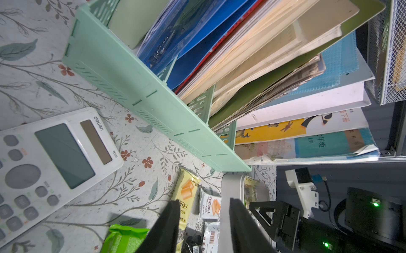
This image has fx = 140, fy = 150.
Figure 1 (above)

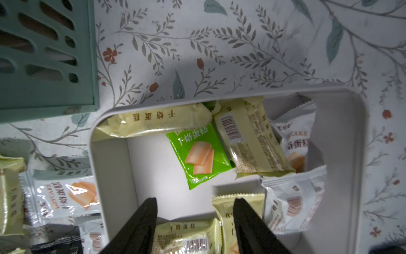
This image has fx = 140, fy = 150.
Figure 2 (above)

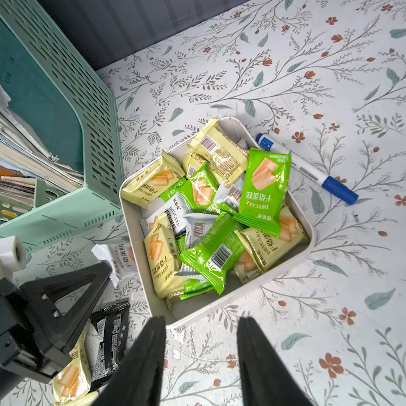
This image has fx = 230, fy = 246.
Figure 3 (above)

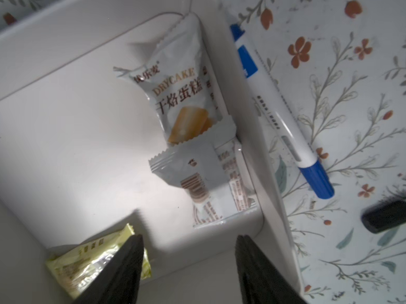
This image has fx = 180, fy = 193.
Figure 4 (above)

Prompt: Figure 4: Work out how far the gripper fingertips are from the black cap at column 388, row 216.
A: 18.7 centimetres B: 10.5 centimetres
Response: A

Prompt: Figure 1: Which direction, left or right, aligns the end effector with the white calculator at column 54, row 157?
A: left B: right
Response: A

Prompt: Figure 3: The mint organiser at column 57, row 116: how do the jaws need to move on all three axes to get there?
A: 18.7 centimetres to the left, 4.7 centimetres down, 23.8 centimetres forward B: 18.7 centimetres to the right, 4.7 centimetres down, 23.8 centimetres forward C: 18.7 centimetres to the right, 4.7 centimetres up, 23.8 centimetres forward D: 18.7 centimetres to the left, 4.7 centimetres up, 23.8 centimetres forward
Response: D

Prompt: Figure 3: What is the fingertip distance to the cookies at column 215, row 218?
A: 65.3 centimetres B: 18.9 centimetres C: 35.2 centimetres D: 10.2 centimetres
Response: B

